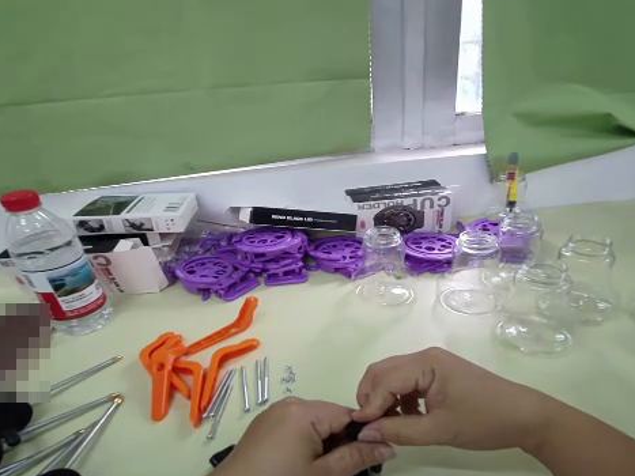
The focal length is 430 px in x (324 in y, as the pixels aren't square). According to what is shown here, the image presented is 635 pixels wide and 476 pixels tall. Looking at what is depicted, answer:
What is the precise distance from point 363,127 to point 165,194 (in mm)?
324

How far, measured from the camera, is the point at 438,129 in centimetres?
71.2

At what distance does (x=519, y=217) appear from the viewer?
2.202 ft

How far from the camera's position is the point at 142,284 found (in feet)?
1.917

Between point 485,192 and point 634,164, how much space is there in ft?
0.924

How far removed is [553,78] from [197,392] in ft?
2.361

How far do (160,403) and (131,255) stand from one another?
23.7 cm

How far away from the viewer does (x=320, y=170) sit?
2.176 ft

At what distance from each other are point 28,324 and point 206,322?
0.650 feet

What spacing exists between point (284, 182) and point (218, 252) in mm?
171

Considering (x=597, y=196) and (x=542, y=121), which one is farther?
(x=597, y=196)

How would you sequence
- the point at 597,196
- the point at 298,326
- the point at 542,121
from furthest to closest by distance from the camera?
the point at 597,196
the point at 542,121
the point at 298,326

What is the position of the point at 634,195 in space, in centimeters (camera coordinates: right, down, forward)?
(56.6, -10.1, 76.8)

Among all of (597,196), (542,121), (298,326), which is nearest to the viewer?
(298,326)

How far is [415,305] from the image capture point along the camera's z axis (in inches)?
20.55

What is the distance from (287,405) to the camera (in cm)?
30.3

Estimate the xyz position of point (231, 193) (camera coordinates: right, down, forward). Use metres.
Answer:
(-0.130, -0.090, 0.651)

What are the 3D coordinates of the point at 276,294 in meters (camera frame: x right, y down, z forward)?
(-0.053, 0.094, 0.572)

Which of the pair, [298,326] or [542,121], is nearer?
[298,326]

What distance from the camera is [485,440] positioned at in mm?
280

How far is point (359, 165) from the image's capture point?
2.162 feet

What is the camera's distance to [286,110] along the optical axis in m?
0.612
